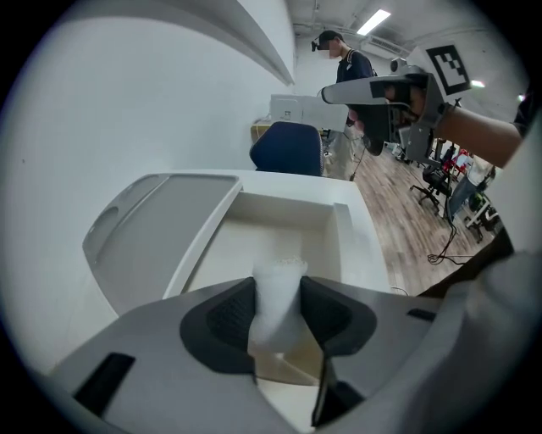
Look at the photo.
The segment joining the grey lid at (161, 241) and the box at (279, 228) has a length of 145 mm.
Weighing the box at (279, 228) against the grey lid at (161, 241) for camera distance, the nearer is the grey lid.
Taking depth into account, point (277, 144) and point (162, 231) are 702 mm apart.
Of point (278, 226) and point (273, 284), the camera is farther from point (278, 226).
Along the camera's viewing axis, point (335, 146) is 1384 mm out.
